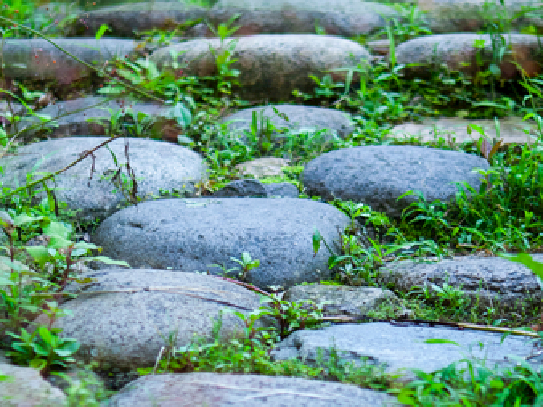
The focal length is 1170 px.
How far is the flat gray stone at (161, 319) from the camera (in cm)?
207.6
